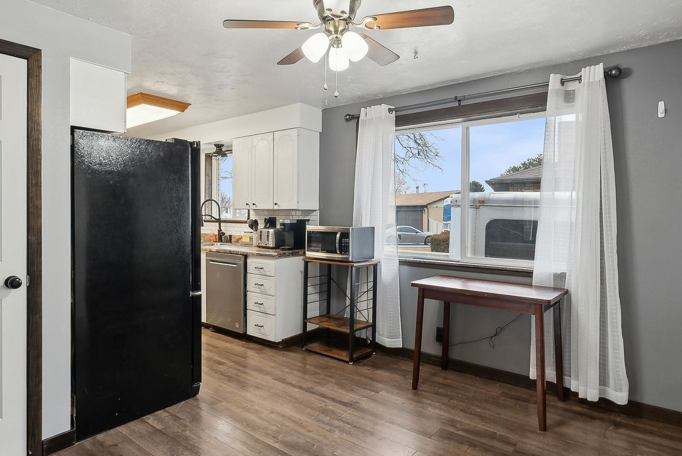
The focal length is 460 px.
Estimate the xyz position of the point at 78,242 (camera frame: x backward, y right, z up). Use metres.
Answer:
(-2.49, -1.47, -0.08)

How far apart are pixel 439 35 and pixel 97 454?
3087 mm

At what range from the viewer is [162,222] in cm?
289

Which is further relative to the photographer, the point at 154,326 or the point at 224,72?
the point at 224,72

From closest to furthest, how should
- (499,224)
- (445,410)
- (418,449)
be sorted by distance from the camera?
(418,449)
(445,410)
(499,224)

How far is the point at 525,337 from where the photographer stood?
362 centimetres

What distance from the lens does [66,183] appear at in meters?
2.43

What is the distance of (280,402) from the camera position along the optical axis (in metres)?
3.16

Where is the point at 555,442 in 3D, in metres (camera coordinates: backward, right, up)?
(-2.76, 1.21, -1.22)

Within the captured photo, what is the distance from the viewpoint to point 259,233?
15.8ft

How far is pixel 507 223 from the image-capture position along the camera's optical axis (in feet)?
12.6

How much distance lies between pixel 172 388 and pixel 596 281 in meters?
2.90

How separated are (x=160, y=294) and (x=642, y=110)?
336cm

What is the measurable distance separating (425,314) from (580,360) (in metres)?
1.24

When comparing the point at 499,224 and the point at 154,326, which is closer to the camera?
the point at 154,326

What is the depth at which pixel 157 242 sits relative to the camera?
287cm

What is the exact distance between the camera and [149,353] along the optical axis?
285 cm

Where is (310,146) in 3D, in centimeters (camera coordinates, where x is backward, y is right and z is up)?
(-477, -34, 85)

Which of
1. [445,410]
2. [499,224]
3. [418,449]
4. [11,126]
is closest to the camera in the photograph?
[11,126]

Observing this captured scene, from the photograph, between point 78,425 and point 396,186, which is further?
point 396,186

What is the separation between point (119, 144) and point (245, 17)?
105cm

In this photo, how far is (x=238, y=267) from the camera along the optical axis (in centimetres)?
461

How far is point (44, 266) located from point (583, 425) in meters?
3.29
